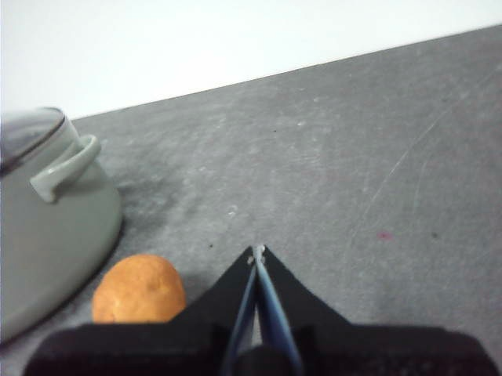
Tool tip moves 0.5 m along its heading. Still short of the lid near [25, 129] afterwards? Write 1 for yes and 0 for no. 0
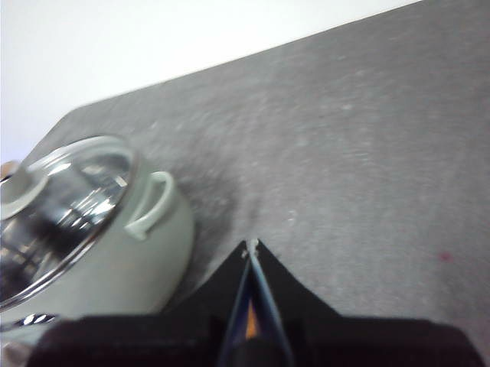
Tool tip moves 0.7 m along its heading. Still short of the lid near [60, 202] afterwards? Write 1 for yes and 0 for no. 0
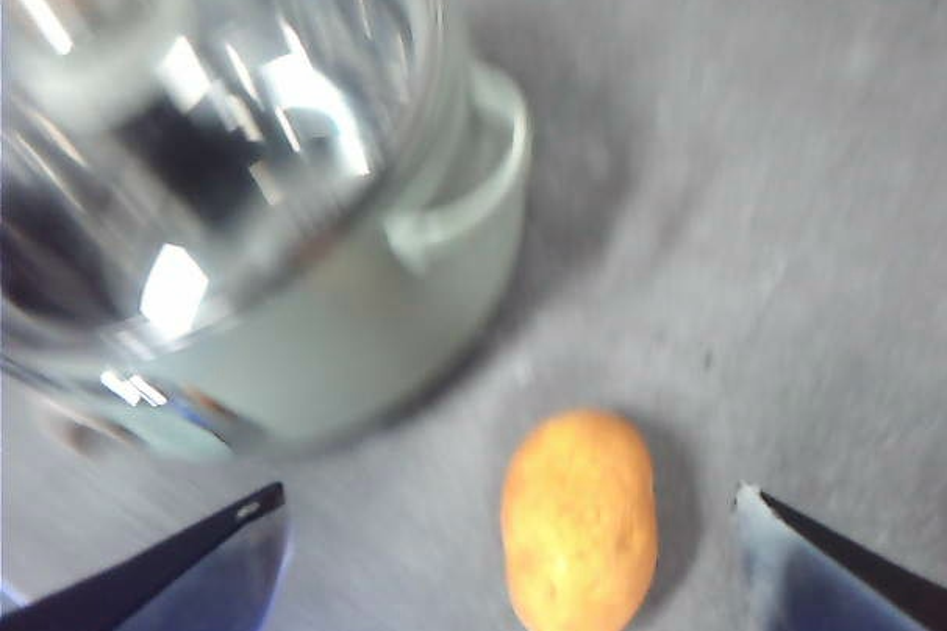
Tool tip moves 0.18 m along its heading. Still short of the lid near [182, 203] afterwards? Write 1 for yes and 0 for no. 1
